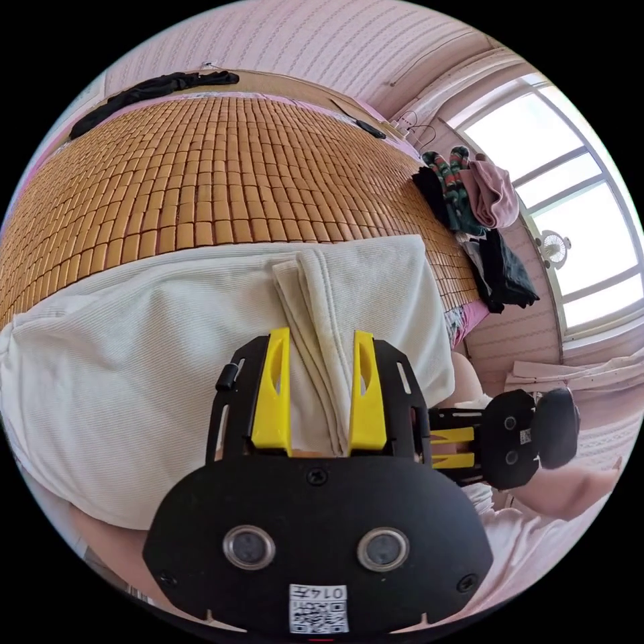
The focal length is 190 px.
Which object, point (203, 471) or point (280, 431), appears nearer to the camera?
point (203, 471)

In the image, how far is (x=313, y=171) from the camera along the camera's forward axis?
0.971 ft

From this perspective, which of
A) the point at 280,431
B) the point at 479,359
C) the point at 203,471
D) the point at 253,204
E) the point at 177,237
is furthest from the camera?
the point at 479,359

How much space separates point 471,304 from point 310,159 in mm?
583

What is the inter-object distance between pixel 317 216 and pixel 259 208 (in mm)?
90

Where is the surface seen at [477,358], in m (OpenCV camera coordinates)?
(1.302, 0.251, 1.270)

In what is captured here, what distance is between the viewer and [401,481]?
0.043 meters

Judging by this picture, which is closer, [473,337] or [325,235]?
[325,235]

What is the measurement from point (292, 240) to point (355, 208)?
0.552ft

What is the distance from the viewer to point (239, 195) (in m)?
0.211

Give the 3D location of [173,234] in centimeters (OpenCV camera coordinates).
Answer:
(-17.2, -10.8, 15.9)

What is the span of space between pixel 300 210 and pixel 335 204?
3.08 inches

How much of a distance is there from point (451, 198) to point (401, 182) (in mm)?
170

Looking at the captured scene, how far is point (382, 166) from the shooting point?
441 mm

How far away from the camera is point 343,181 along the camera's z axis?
1.076 ft

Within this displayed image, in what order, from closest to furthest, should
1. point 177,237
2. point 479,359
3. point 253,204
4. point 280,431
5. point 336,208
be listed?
point 280,431 → point 177,237 → point 253,204 → point 336,208 → point 479,359

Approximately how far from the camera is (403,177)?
0.489 metres

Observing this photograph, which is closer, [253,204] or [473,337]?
[253,204]

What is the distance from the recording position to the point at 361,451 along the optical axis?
6.0 centimetres

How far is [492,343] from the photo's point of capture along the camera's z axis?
1.150 metres

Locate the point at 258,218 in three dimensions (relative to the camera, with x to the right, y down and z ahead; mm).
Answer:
(-86, -146, 217)

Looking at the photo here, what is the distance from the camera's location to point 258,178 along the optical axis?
23.4 centimetres

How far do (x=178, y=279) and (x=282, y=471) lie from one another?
0.519 feet
